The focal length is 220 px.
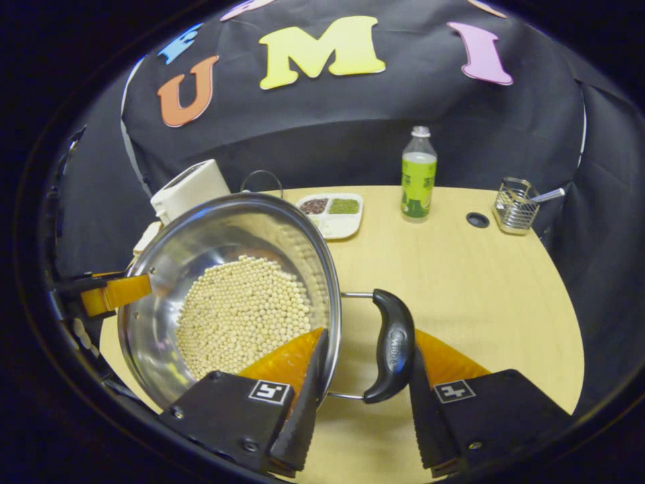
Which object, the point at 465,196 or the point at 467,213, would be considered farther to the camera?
the point at 465,196

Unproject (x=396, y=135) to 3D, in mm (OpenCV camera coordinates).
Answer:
(191, -339, 505)

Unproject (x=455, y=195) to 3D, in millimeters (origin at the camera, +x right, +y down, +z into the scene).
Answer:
(337, -142, 469)

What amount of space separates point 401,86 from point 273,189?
1.708 feet

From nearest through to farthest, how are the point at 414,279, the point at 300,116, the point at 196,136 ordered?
the point at 414,279 → the point at 300,116 → the point at 196,136

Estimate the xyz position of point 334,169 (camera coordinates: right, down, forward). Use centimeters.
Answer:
(3.1, -24.7, 61.8)

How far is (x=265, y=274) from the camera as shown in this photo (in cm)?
22.7

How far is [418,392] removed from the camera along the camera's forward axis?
2.58 inches

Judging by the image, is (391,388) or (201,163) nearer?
(391,388)

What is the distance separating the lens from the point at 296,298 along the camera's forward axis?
0.653 ft

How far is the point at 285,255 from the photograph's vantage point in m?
0.217

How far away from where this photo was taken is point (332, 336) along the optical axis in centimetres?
11.4

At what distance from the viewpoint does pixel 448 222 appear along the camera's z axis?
40.0 cm

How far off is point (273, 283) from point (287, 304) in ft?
0.105

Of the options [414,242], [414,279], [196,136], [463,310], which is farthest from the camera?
[196,136]

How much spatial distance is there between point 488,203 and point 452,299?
1.141 ft

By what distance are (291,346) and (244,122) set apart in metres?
0.678

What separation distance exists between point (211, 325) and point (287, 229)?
0.481 feet

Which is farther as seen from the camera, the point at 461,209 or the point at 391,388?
the point at 461,209

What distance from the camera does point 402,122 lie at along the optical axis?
0.475 meters

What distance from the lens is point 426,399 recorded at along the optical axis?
55mm

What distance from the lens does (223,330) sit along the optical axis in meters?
0.192

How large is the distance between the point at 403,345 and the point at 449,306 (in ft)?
0.731
